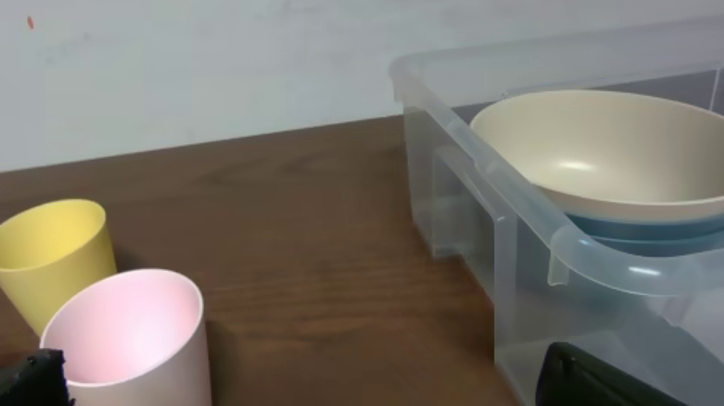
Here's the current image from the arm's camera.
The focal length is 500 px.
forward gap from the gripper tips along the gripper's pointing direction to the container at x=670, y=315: 77 mm
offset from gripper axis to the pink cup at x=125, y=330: Left 93 mm, down 117 mm
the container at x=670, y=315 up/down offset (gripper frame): Down 50 mm
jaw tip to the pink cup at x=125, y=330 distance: 207 mm
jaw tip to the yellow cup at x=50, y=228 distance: 299 mm
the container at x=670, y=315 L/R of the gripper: Right
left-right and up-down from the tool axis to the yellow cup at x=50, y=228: Left 168 mm, down 98 mm
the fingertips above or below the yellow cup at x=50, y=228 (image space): Below
